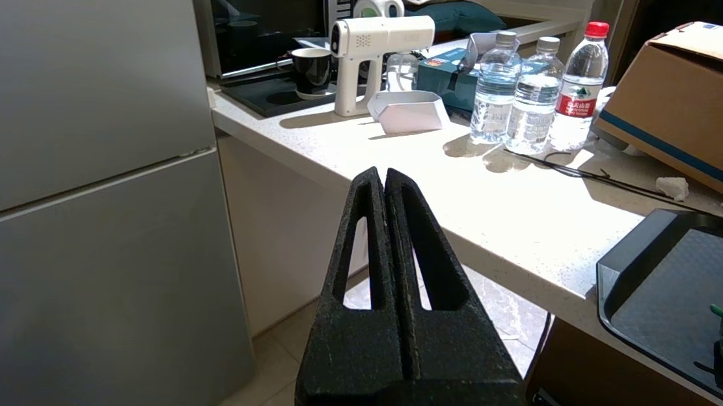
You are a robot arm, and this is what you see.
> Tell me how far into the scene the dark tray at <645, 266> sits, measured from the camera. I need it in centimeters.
43.5
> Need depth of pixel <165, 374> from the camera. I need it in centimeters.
90.1
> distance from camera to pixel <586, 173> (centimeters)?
60.9
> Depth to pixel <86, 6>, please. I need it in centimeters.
55.2
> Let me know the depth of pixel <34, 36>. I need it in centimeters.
52.4
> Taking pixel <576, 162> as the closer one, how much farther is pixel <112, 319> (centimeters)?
10.9
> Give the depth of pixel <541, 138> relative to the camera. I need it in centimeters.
65.1
